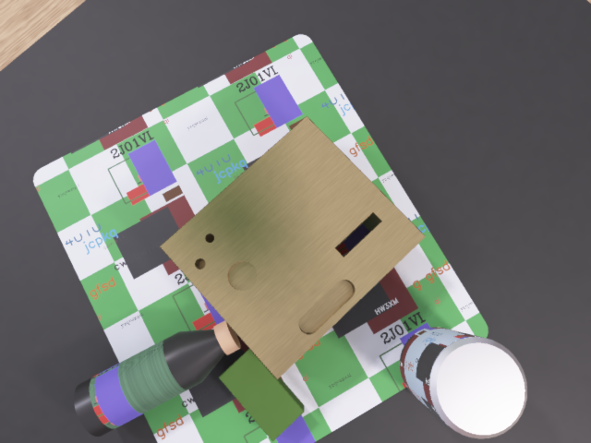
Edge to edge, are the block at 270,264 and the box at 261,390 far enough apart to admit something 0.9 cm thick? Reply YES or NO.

NO

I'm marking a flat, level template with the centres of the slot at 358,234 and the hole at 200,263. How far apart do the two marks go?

around 14.2 cm

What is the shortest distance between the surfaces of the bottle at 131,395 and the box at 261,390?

around 0.6 cm

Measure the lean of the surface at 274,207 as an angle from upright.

around 90°

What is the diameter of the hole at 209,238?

around 0.8 cm

